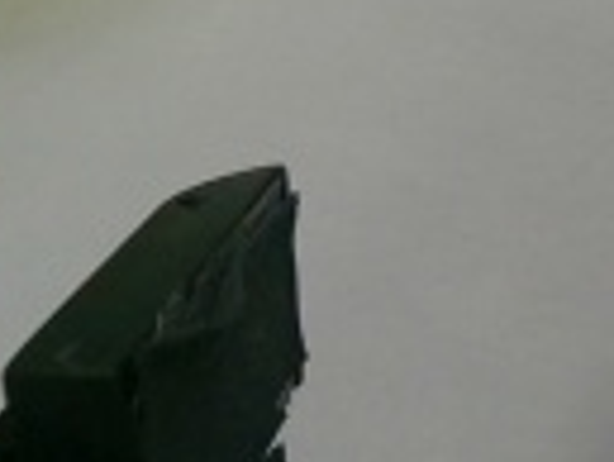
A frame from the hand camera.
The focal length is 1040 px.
the depth at pixel (316, 283)?
Options: 327 millimetres | 168 millimetres | 86 millimetres
168 millimetres
Could you estimate how far pixel (540, 411) is from the camera?
Options: 599 millimetres | 235 millimetres | 147 millimetres | 375 millimetres
147 millimetres
Which is farther out, pixel (140, 16) or pixel (173, 350)?
Options: pixel (173, 350) | pixel (140, 16)
pixel (140, 16)
I want to know how far pixel (387, 350) is from the camera.
Options: 158 millimetres | 94 millimetres
158 millimetres
